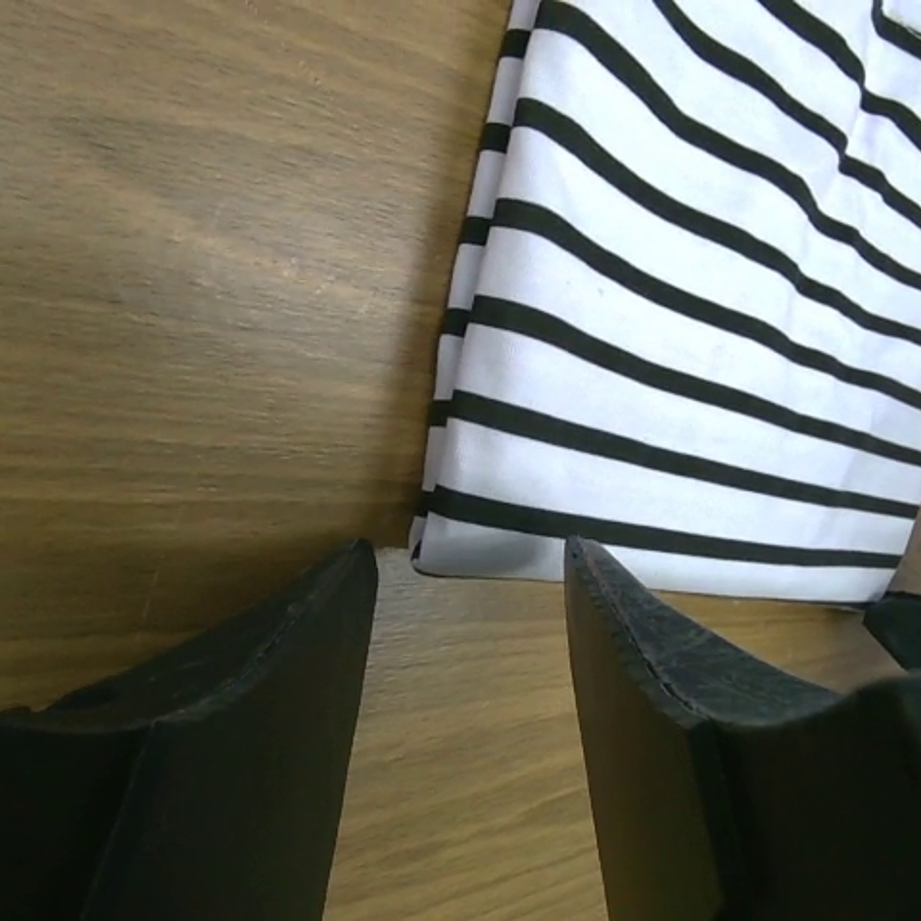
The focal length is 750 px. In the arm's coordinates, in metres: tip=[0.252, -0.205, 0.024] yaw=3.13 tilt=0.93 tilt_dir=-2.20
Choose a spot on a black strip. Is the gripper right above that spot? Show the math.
Black strip: at (459, 507)
Going straight down, the gripper lands at: (467, 553)
Offset right in the picture: about -0.003 m
Offset up in the picture: about 0.010 m
Picture right, in the arm's axes = (cos(yaw), sin(yaw)) = (cos(3.13), sin(3.13)) = (-1.000, 0.012)
Picture up, in the arm's axes = (-sin(yaw), cos(yaw)) = (-0.012, -1.000)
Move = offset right * picture right + offset up * picture up = -0.003 * (-1.000, 0.012) + 0.010 * (-0.012, -1.000) = (0.003, -0.010) m
New position = tip + move = (0.252, -0.205) + (0.003, -0.010) = (0.255, -0.215) m
Distance to move = sqrt(0.003^2 + (-0.010)^2) = 0.010 m
Lined up (within 0.02 m)? 0.010 < 0.02, so yes
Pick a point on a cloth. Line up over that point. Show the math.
Cloth: at (741, 229)
Going straight down, the gripper lands at: (467, 553)
Offset right in the picture: about 0.080 m
Offset up in the picture: about 0.067 m
Picture right, in the arm's axes = (cos(yaw), sin(yaw)) = (cos(3.13), sin(3.13)) = (-1.000, 0.012)
Picture up, in the arm's axes = (-sin(yaw), cos(yaw)) = (-0.012, -1.000)
Move = offset right * picture right + offset up * picture up = 0.080 * (-1.000, 0.012) + 0.067 * (-0.012, -1.000) = (-0.081, -0.066) m
New position = tip + move = (0.252, -0.205) + (-0.081, -0.066) = (0.171, -0.271) m
Distance to move = sqrt((-0.081)^2 + (-0.066)^2) = 0.104 m
Lined up already (within 0.02 m)? 0.104 >= 0.02, so no
